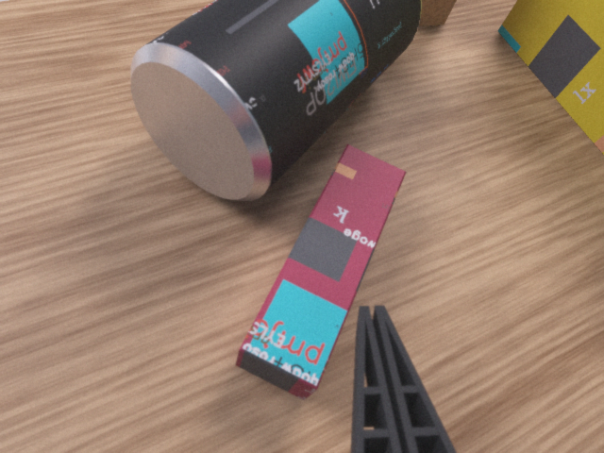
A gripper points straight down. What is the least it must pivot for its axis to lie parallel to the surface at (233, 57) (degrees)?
80 deg.
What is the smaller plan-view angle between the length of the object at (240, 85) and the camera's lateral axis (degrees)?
54 deg.
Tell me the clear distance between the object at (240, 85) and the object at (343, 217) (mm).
10 mm.
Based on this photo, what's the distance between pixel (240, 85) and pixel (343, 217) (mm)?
61 mm.
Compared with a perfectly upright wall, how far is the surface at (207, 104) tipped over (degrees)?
0 deg.
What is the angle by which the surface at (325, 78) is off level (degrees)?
54 deg.
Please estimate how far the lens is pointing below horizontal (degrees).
59 deg.
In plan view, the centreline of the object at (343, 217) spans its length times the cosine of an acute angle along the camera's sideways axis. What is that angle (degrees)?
66 deg.
